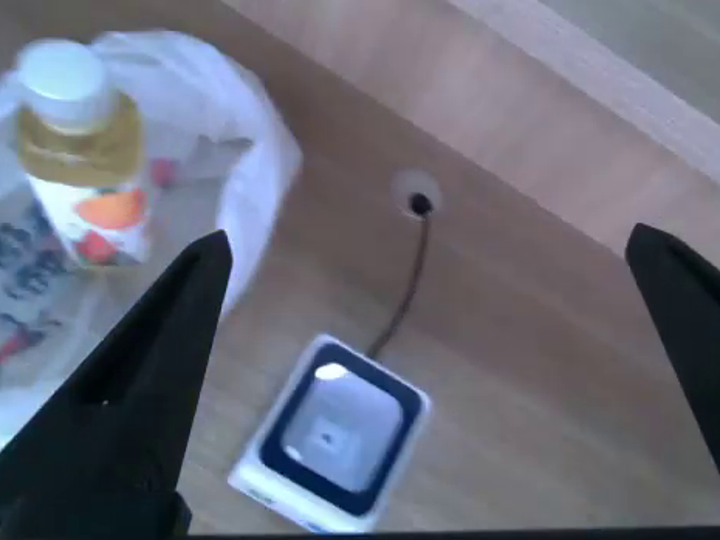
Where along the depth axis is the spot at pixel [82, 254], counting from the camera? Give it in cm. 37.0 centimeters
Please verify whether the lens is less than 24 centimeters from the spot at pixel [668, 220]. no
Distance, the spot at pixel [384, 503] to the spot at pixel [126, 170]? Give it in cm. 28.5 centimeters
